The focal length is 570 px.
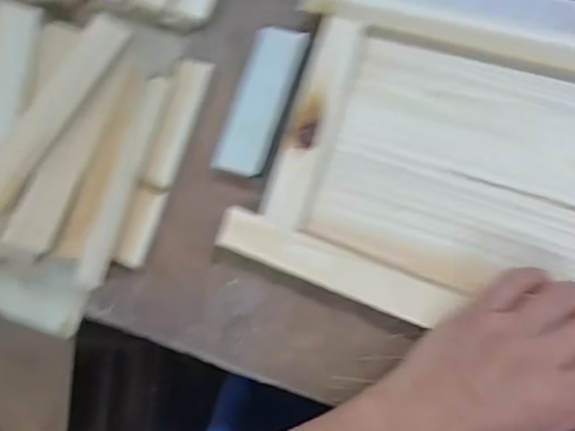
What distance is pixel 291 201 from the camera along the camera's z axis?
0.392 m

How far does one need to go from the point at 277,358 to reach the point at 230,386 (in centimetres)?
13.3

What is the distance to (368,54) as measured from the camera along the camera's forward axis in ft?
1.322

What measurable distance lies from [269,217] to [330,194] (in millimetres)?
46

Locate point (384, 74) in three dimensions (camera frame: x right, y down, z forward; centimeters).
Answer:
(6.9, -10.0, 40.2)

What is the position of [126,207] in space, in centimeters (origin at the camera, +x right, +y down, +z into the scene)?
(-11.5, -0.6, 40.4)

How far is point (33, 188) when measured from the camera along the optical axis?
391 millimetres

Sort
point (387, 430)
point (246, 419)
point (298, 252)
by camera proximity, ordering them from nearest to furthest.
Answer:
point (387, 430) < point (298, 252) < point (246, 419)

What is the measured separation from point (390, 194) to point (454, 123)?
6.7cm

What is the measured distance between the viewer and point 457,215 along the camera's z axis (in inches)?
15.66

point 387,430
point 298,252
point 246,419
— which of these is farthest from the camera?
point 246,419

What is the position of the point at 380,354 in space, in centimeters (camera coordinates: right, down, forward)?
(6.4, 9.5, 38.7)

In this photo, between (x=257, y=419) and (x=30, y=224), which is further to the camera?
(x=257, y=419)

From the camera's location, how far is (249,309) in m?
0.397

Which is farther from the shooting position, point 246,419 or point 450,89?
point 246,419

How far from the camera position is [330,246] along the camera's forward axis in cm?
39.1

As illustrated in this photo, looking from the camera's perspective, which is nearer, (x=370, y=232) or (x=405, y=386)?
(x=405, y=386)

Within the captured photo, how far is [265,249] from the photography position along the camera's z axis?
0.387 m

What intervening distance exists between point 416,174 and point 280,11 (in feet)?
0.523

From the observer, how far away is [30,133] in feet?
1.296

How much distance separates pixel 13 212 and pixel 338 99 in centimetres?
23.8

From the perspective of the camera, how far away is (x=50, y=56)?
0.400 meters

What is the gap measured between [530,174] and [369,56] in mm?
140
